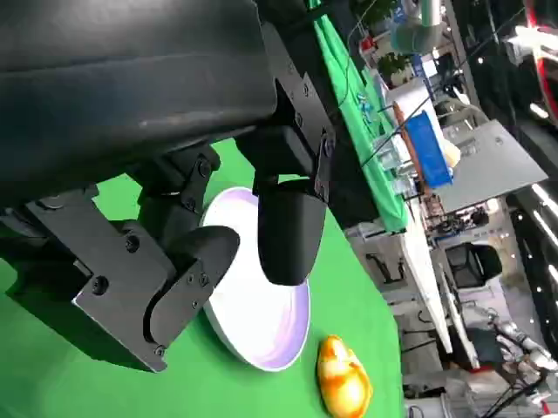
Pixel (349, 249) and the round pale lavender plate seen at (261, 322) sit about forty-three centimetres from each other.
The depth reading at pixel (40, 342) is eighteen centimetres.
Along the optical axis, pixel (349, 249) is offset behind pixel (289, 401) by forty centimetres.
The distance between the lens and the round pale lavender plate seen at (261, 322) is thirty-seven centimetres.
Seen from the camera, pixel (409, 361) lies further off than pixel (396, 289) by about one hundred eighty-six centimetres.
